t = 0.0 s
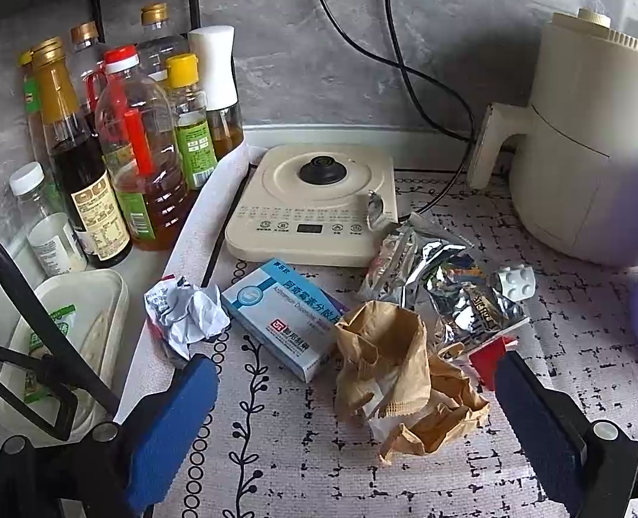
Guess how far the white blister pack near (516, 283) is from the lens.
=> Close to 30.4 cm.
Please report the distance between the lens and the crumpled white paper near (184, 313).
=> Approximately 25.8 cm.
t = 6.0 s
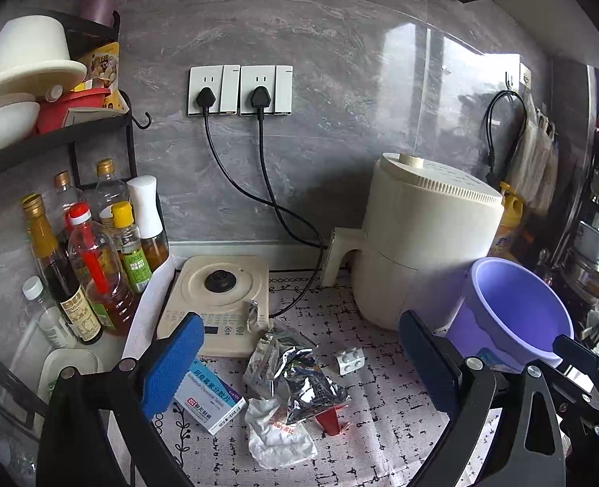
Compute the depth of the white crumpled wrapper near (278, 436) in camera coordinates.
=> It's roughly 21.5 cm from the lens.
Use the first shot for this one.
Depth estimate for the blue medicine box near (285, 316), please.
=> Roughly 28.3 cm.
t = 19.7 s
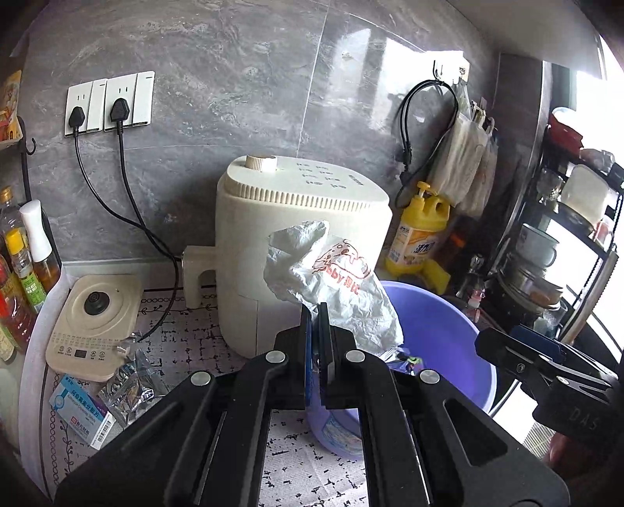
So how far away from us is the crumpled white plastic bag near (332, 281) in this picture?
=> Approximately 12.9 cm.
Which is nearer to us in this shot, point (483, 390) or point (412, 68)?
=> That would be point (483, 390).
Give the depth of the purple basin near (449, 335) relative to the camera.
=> Its depth is about 24.6 cm.
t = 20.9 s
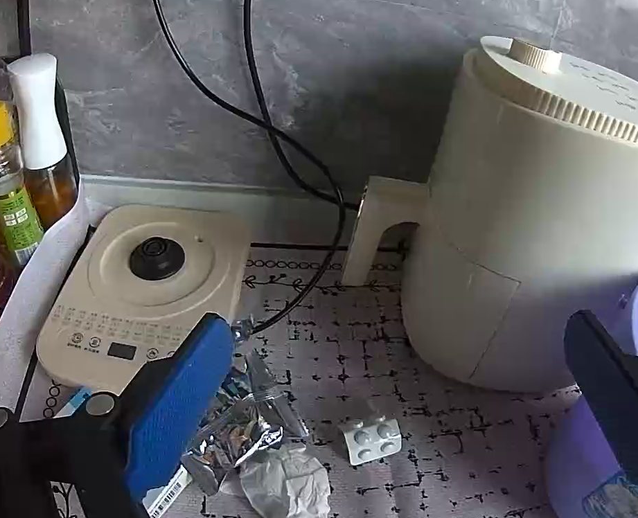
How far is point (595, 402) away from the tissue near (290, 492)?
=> ~22.9 cm
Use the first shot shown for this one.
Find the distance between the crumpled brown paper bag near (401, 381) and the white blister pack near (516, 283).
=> Estimated: 17.5 cm.
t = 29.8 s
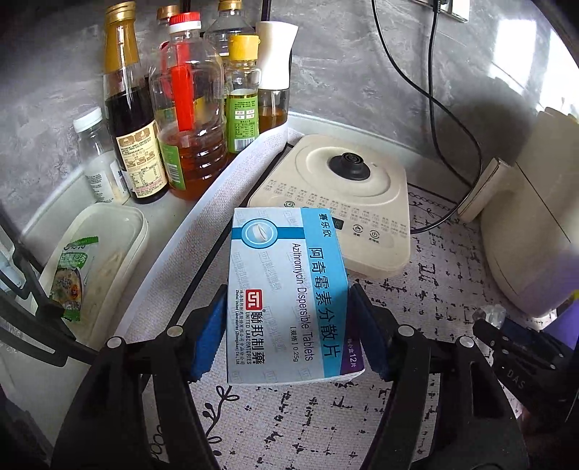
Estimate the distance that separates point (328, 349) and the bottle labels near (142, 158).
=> roughly 25.2 cm
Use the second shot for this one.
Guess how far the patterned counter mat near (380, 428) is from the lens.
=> 23.1 cm.
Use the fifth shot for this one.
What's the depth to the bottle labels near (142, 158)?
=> Approximately 20.0 cm.
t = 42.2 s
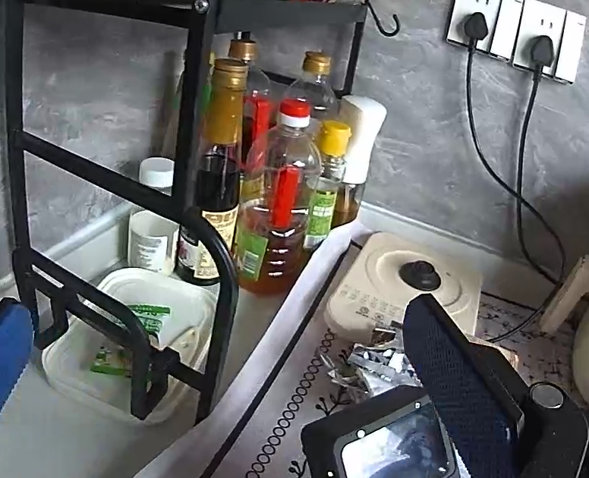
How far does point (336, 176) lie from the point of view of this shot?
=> Approximately 55.4 cm.
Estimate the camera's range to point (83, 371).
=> About 35.8 cm from the camera.
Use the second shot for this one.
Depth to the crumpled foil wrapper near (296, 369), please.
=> The camera is 26.0 cm from the crumpled foil wrapper near (296, 369).
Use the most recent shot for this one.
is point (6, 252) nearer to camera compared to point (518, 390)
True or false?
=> false
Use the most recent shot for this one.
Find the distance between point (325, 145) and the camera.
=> Maybe 52.6 cm.
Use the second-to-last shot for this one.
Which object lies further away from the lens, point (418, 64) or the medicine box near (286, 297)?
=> Point (418, 64) is further.
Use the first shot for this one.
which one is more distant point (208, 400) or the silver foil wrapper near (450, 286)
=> The more distant is the silver foil wrapper near (450, 286).
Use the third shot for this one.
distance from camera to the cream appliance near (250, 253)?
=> Roughly 22.5 cm from the viewpoint.
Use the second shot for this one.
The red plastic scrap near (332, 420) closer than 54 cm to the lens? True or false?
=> true
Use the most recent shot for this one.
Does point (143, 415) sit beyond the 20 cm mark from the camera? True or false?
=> true
